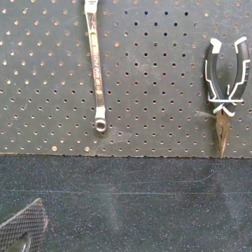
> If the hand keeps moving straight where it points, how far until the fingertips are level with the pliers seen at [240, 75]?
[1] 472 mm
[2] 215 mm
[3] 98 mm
[2]
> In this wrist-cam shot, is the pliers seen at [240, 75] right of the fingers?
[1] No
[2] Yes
[2]
